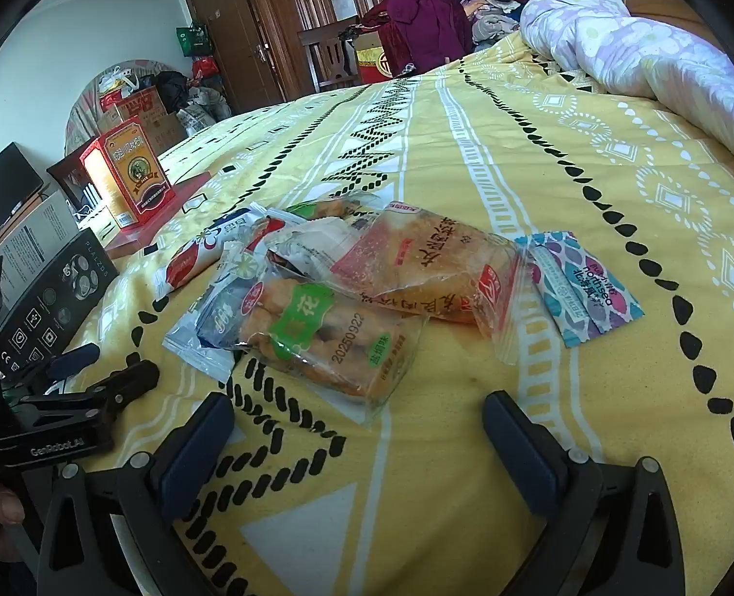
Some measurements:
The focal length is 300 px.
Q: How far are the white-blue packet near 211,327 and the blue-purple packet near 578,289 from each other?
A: 0.169m
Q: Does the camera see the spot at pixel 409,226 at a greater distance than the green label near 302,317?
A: yes
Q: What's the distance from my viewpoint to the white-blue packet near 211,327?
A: 0.123m
